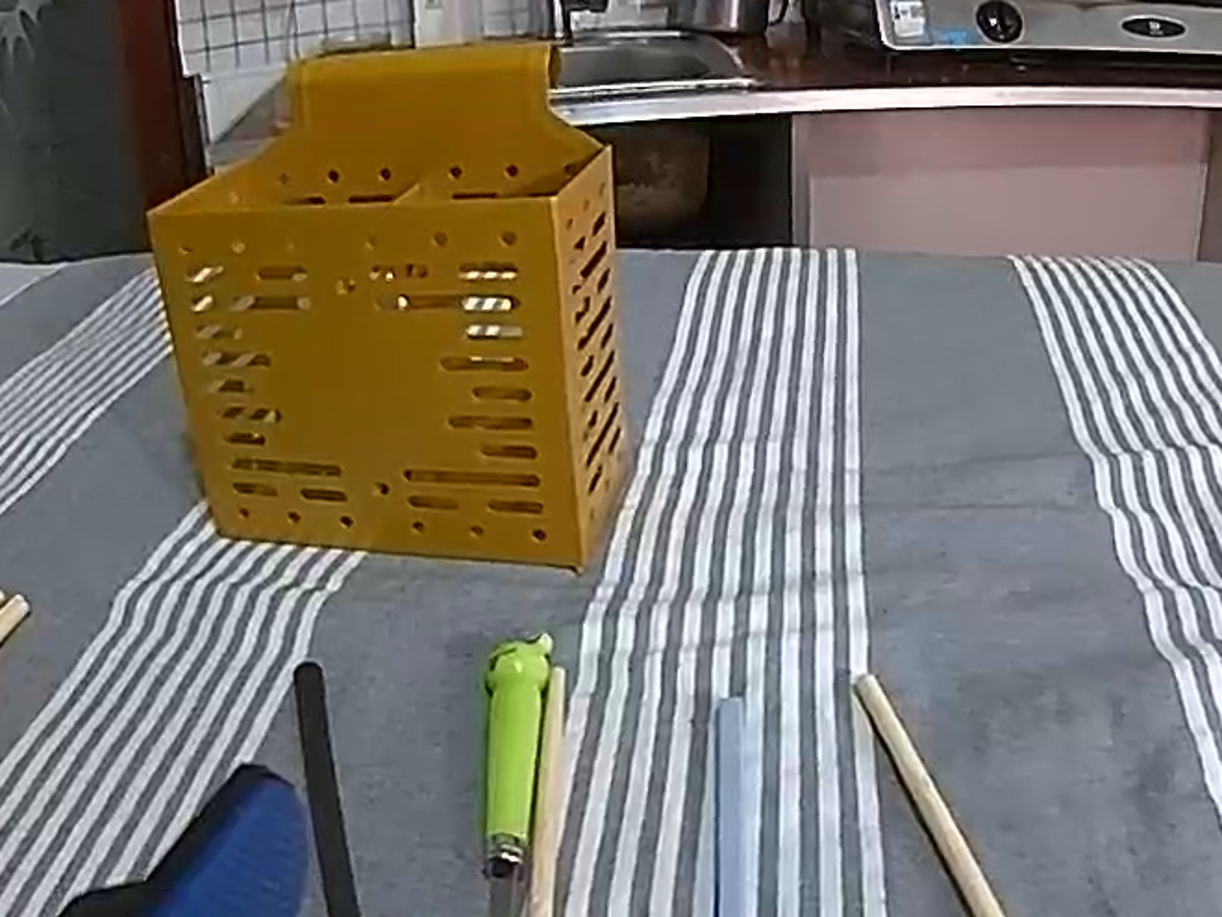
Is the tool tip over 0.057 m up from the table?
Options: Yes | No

Yes

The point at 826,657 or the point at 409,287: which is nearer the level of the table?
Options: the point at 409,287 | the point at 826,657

the point at 826,657

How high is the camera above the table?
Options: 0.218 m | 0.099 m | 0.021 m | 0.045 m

0.218 m

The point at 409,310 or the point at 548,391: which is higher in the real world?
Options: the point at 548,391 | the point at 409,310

the point at 409,310

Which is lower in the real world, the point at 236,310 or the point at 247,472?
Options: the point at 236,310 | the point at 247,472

the point at 247,472

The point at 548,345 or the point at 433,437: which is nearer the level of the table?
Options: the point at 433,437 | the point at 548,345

the point at 433,437

